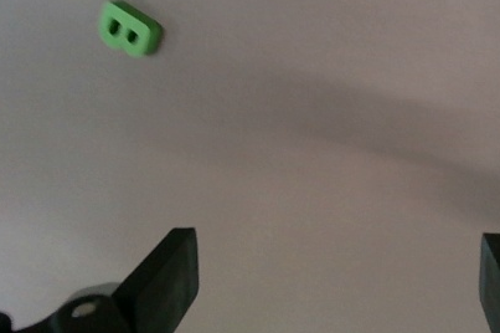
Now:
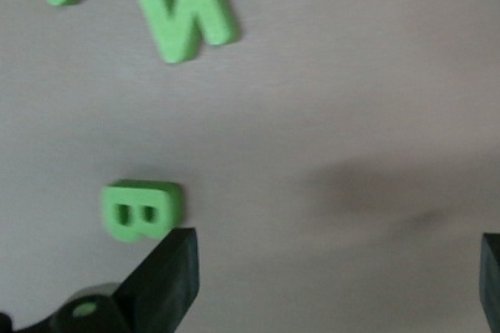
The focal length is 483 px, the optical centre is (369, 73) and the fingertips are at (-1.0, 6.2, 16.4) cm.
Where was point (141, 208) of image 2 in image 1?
[128, 30]
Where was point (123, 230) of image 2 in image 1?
[110, 37]
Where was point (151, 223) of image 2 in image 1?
[132, 43]
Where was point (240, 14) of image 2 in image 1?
out of view
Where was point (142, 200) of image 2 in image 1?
[130, 25]
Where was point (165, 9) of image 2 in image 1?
out of view
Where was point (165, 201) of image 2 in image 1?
[147, 35]
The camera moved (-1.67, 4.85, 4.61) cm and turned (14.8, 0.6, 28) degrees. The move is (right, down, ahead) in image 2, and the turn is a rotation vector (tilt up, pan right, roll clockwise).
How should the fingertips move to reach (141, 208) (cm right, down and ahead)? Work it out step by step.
In image 1: (128, 30)
Lens distortion: small
With the camera's turn undone = (128, 30) rotated by (-14.8, -0.6, -28) degrees = (151, 277)
Disparity in y = 277 - 208 = 69 px
Pixels from centre = 277 - 73 = 204 px
Depth = (focal length * move down - pixels from centre * move ahead) / disparity = (483 * 4.85 - 204 * 4.61) / 69 = (2342.55 - 940.44) / 69 = 1402.11 / 69 = 20.3 cm
Right of the camera = (x - centre x) * depth / focal length = (141 - 369) * 20.3 / 483 = -9.6 cm
Down from the camera = (y - centre y) * depth / focal length = (208 - 73) * 20.3 / 483 = 5.7 cm
Offset = (right, down, depth) - fingertips = (-9.6, 5.7, 20.3) - (-1.0, 6.2, 16.4) = (-8.6, -0.5, 3.9) cm
If I closed now, would that point be between the fingertips? no
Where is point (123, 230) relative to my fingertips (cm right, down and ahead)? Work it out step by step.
In image 1: (110, 37)
Lens distortion: small
With the camera's turn undone = (110, 37) rotated by (-14.8, -0.6, -28) degrees = (136, 294)
Disparity in y = 294 - 230 = 64 px
Pixels from centre = 294 - 73 = 221 px
Depth = (focal length * move down - pixels from centre * move ahead) / disparity = (483 * 4.85 - 221 * 4.61) / 64 = (2342.55 - 1018.81) / 64 = 1323.74 / 64 = 20.7 cm
Right of the camera: about -10.7 cm
Down from the camera: about 6.8 cm
Offset = (right, down, depth) - fingertips = (-10.7, 6.8, 20.7) - (-1.0, 6.2, 16.4) = (-9.7, 0.6, 4.3) cm
If I closed now, would that point be between the fingertips? no
